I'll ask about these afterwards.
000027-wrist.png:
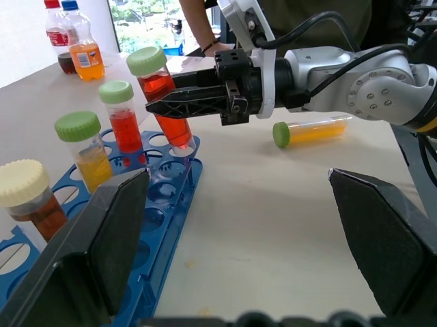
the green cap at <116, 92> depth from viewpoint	0.231 m
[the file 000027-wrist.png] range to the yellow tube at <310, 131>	0.390 m
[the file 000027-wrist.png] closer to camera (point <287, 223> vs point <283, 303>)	Point <283, 303>
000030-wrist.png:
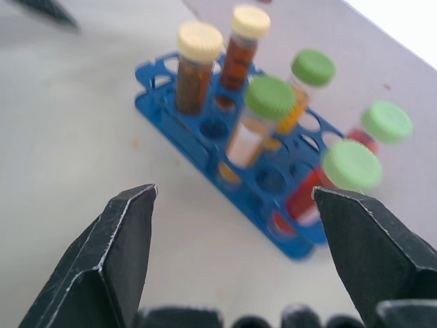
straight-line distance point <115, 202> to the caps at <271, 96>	0.131 m
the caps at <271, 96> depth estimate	0.175 m
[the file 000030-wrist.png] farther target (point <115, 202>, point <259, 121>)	Point <259, 121>
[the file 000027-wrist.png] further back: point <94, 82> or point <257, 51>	Point <94, 82>
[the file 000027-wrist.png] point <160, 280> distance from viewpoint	0.229 m
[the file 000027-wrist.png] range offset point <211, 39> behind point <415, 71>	0.605 m
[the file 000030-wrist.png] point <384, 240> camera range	0.065 m
